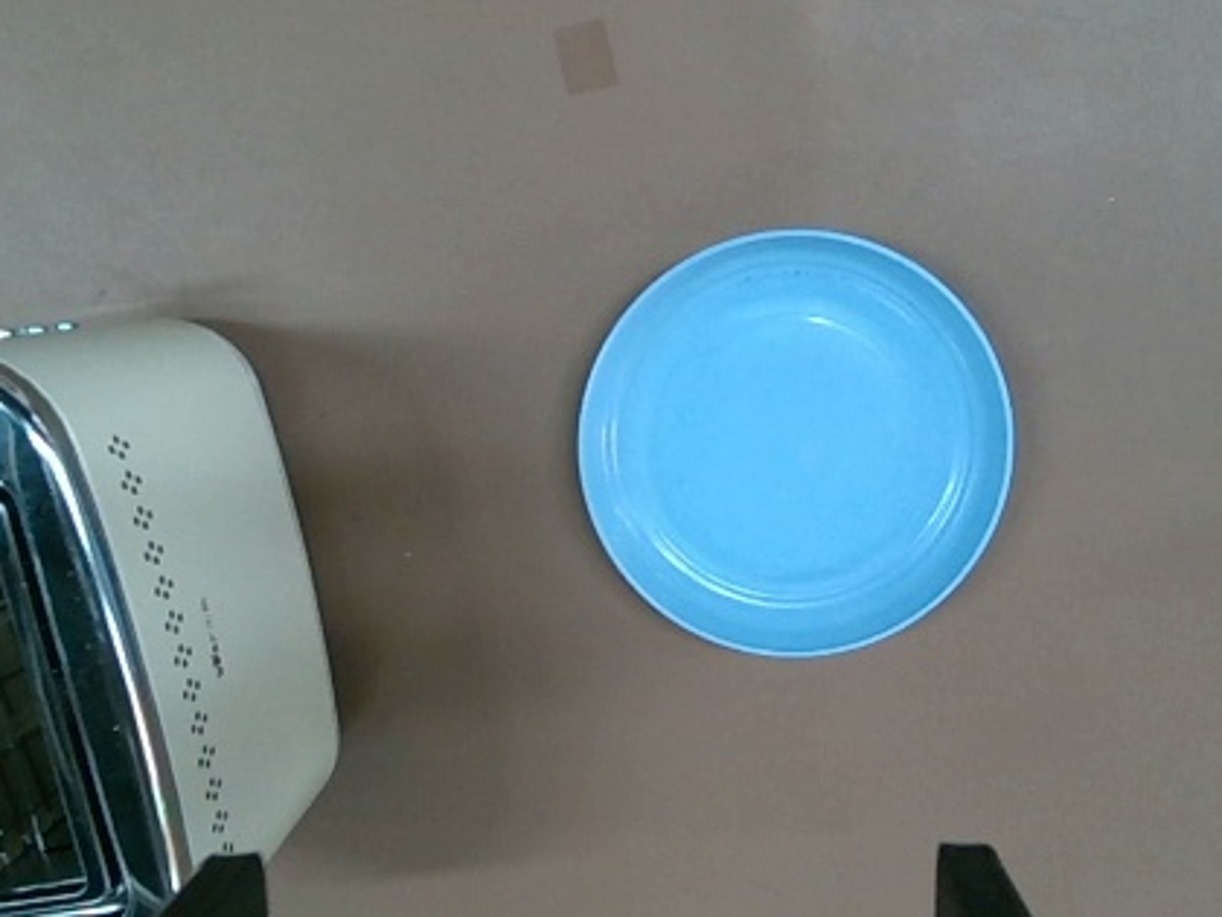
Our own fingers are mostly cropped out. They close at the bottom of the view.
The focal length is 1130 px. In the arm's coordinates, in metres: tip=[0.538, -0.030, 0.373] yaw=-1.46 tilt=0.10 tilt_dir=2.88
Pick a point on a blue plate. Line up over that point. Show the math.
Blue plate: at (798, 420)
Spot straight below the gripper: (689, 433)
Offset right in the picture ≈ 0.051 m
Offset up in the picture ≈ 0.004 m
Picture right, in the arm's axes = (cos(yaw), sin(yaw)) = (cos(-1.46), sin(-1.46)) = (0.111, -0.994)
Picture up, in the arm's axes = (-sin(yaw), cos(yaw)) = (0.994, 0.111)
Move = offset right * picture right + offset up * picture up = 0.051 * (0.111, -0.994) + 0.004 * (0.994, 0.111) = (0.010, -0.050) m
New position = tip + move = (0.538, -0.030) + (0.010, -0.050) = (0.548, -0.080) m
Length of the move = sqrt(0.010^2 + (-0.050)^2) = 0.051 m
Lined up before moving (within 0.02 m)? 0.051 >= 0.02, so no
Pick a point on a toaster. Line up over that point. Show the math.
Toaster: at (53, 507)
Spot straight below the gripper: (689, 433)
Offset right in the picture ≈ -0.202 m
Offset up in the picture ≈ 0.008 m (measured parallel to the ground, though from here the point appears below the landing spot)
Picture right, in the arm's axes = (cos(yaw), sin(yaw)) = (cos(-1.46), sin(-1.46)) = (0.111, -0.994)
Picture up, in the arm's axes = (-sin(yaw), cos(yaw)) = (0.994, 0.111)
Move = offset right * picture right + offset up * picture up = -0.202 * (0.111, -0.994) + 0.008 * (0.994, 0.111) = (-0.014, 0.202) m
New position = tip + move = (0.538, -0.030) + (-0.014, 0.202) = (0.524, 0.172) m
Length of the move = sqrt((-0.014)^2 + 0.202^2) = 0.202 m
Lined up before moving (within 0.02 m)? 0.202 >= 0.02, so no
